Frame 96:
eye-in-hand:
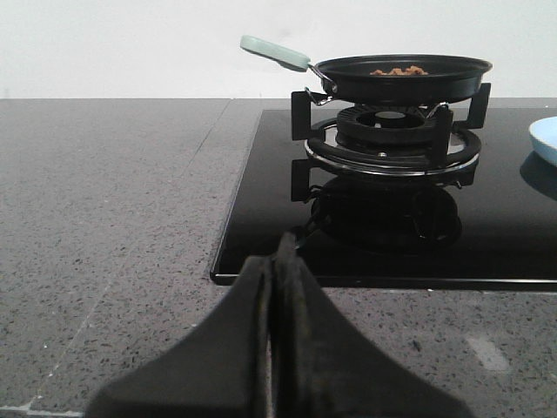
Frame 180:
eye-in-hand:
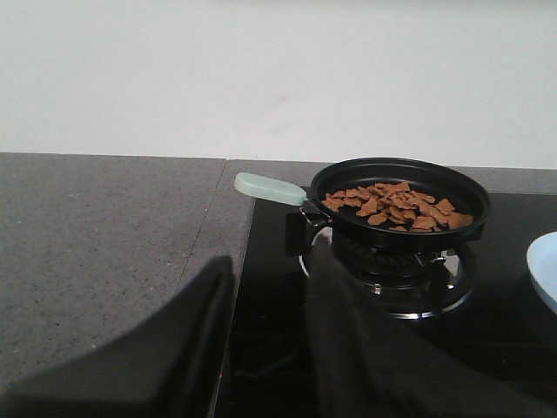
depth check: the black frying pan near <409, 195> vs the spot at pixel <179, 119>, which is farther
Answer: spot at pixel <179, 119>
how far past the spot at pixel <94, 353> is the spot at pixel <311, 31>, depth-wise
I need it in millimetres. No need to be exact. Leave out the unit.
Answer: 536
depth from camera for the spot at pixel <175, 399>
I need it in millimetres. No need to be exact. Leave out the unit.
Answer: 61
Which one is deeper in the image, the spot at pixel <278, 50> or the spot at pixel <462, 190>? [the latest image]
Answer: spot at pixel <278, 50>
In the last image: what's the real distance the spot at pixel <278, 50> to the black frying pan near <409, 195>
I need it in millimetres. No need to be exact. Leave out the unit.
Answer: 317
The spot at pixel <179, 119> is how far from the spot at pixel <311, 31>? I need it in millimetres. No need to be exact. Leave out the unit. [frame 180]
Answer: 242
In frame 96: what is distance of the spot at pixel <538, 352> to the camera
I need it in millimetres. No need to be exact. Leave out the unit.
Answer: 203
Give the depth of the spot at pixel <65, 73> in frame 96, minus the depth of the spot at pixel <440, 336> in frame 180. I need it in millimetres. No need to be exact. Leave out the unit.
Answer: 346
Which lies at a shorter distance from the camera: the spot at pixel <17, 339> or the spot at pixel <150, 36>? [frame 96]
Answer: spot at pixel <17, 339>
